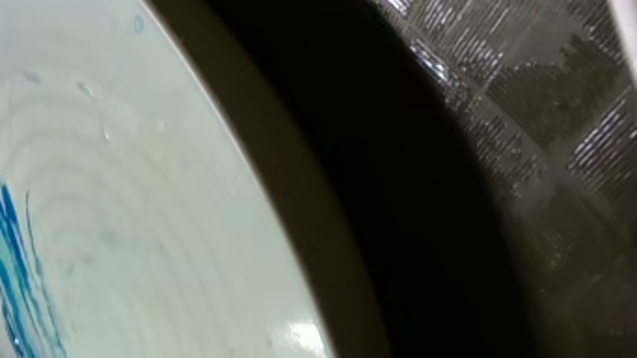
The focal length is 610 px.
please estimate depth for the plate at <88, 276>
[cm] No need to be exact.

about 14 cm

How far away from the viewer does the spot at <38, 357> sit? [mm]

about 167 mm

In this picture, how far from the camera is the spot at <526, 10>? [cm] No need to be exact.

about 7 cm

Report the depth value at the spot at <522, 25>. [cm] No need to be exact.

about 7 cm

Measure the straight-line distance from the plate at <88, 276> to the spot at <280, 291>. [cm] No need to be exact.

about 6 cm

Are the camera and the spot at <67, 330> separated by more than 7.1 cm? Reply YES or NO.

YES

